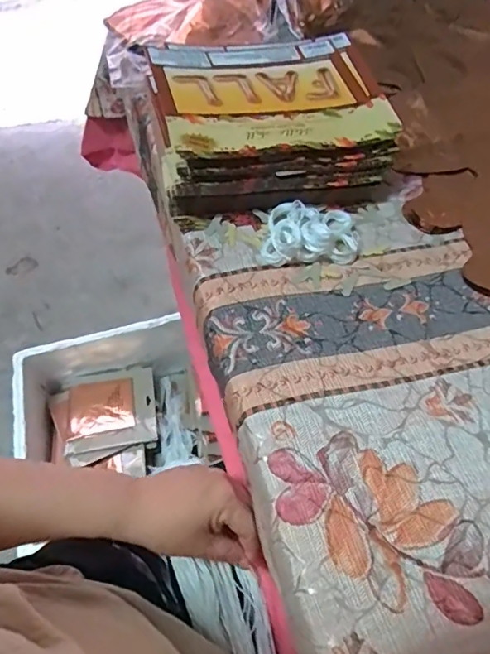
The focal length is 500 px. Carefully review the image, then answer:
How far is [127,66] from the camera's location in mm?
541

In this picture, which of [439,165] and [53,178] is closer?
[439,165]

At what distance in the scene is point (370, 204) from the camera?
483 mm

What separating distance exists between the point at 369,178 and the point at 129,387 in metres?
0.677

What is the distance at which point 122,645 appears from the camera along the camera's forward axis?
319 millimetres

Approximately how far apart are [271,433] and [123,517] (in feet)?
0.429

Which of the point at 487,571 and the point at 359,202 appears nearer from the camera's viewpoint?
the point at 487,571

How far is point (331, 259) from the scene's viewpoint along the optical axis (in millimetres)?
434

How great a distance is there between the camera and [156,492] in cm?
38.4

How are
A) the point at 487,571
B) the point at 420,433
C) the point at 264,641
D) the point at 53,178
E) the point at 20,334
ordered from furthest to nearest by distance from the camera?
1. the point at 53,178
2. the point at 20,334
3. the point at 264,641
4. the point at 420,433
5. the point at 487,571

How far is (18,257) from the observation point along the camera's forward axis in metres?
1.348

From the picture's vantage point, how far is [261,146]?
1.383 ft

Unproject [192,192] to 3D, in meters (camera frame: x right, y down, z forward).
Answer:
(-0.044, -0.114, 0.422)

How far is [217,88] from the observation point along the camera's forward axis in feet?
1.496

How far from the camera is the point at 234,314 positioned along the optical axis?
0.395 m

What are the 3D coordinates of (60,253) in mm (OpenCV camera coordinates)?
(-497, -198, 1345)

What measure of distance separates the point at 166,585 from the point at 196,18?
1.997 ft

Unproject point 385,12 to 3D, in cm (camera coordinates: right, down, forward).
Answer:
(17.2, -38.6, 61.3)

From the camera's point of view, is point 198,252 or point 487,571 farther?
point 198,252

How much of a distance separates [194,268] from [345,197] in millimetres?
171

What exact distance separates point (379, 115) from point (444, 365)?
23.5cm

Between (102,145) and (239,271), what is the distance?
51.9 centimetres

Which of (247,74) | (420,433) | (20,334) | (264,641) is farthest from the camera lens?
(20,334)
